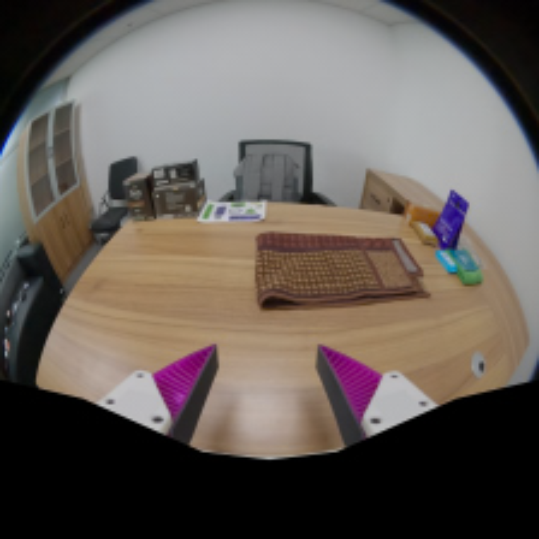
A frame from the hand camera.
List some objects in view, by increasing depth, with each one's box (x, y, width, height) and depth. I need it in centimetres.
1. brown patterned cloth: [255, 231, 176, 77], 38.8 cm
2. blue packet: [436, 250, 21, 24], 44.3 cm
3. dark cardboard box: [152, 159, 48, 29], 49.2 cm
4. dark cardboard box: [123, 173, 33, 48], 49.9 cm
5. dark cardboard box: [152, 180, 55, 39], 54.1 cm
6. orange box: [404, 202, 36, 27], 57.7 cm
7. white printed booklet: [197, 200, 70, 24], 60.2 cm
8. black office chair: [221, 140, 113, 67], 96.8 cm
9. gray backpack: [233, 154, 68, 48], 96.9 cm
10. wooden cabinet: [359, 168, 50, 46], 107.1 cm
11. black office chair: [89, 156, 48, 89], 149.3 cm

